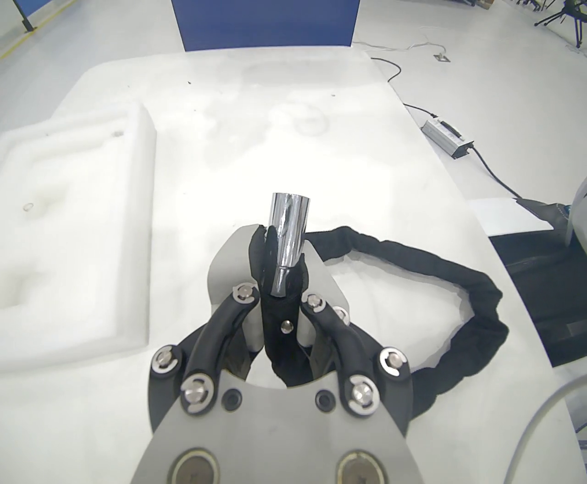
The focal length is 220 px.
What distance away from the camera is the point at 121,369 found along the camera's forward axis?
0.167m

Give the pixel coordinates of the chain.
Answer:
(480, 289)

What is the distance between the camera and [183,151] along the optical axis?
0.956ft

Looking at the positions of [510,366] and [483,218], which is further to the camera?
[483,218]

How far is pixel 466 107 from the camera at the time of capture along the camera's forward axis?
55.77 inches

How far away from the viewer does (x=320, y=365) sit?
0.273 feet

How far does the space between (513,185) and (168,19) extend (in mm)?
3323

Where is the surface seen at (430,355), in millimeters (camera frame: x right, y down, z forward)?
(123, 90, 174)

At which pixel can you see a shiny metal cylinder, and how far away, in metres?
(289, 229), 0.110 metres

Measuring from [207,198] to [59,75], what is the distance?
8.557 feet

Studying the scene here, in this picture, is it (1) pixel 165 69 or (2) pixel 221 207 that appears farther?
(1) pixel 165 69

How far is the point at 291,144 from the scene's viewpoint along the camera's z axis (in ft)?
0.983

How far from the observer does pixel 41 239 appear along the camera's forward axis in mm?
190

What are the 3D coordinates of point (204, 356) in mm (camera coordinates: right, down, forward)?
(-24, 35, 67)

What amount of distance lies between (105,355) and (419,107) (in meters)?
1.907

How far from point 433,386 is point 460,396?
1.49 inches

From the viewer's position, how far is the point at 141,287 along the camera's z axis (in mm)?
187

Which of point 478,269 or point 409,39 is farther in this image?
point 409,39

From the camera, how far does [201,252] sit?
22.0 centimetres
